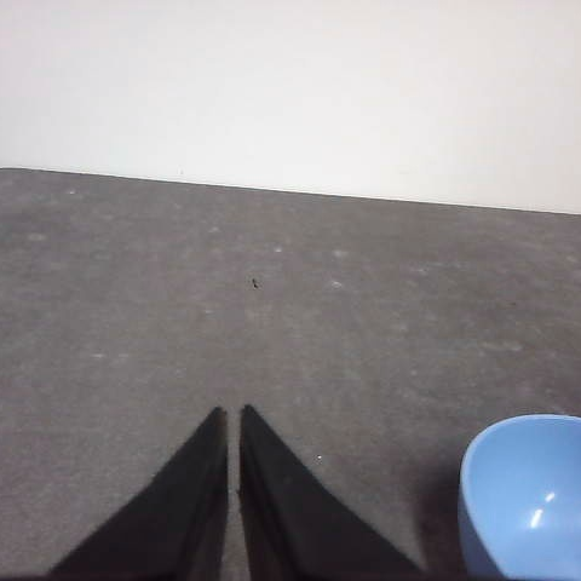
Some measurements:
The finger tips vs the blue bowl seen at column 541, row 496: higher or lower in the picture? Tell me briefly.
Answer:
In the picture, the finger tips appear higher than the blue bowl seen at column 541, row 496.
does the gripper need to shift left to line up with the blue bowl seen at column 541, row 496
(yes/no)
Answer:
no
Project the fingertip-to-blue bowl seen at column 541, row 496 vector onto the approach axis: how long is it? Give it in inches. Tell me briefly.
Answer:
About 4.4 in, forward only.
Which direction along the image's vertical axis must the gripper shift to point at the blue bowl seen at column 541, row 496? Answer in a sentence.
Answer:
Go down to aim at the blue bowl seen at column 541, row 496.
